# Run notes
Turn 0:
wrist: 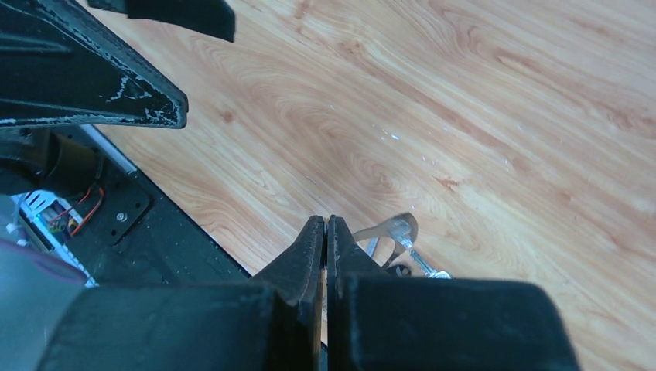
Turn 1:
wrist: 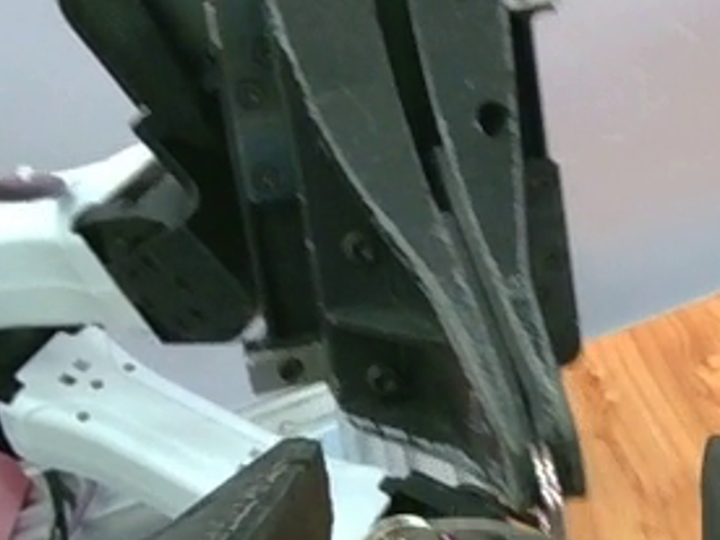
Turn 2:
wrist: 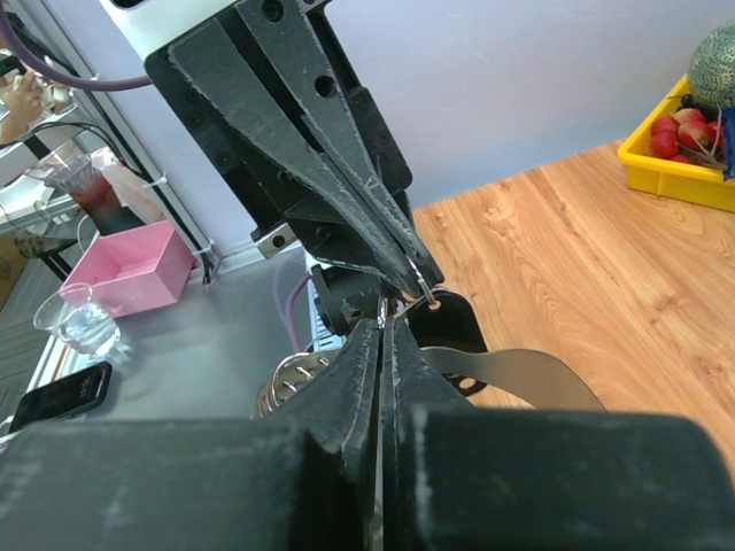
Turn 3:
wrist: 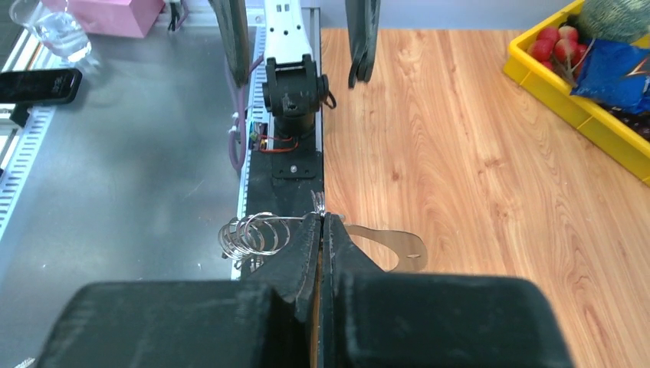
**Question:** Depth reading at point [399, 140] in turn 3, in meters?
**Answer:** 0.561 metres

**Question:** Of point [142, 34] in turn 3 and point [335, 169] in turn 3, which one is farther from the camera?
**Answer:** point [142, 34] in turn 3

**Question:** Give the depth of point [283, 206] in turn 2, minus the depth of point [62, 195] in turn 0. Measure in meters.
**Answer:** -0.162 metres

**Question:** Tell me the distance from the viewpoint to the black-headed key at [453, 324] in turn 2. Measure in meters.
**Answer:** 0.165 metres

